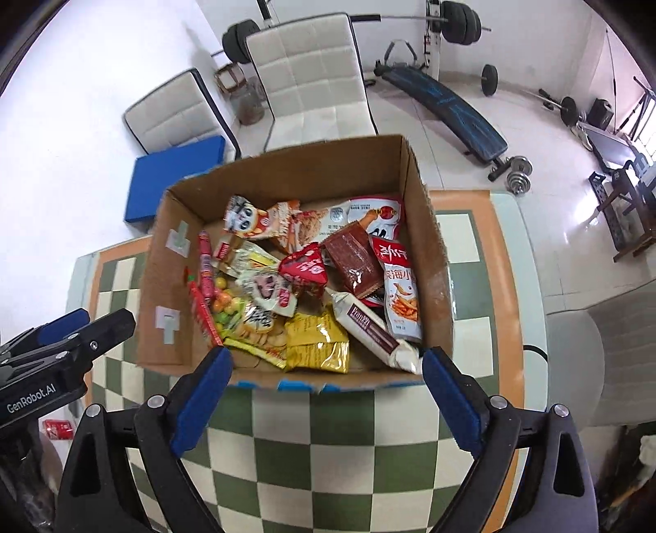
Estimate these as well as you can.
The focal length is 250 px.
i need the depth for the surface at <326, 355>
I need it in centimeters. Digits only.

25.2

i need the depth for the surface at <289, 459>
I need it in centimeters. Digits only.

26.4

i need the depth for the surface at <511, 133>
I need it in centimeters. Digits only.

114.6

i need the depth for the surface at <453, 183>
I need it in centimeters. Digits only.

112.1

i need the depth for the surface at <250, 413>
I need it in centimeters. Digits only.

29.3

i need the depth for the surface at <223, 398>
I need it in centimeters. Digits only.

30.5

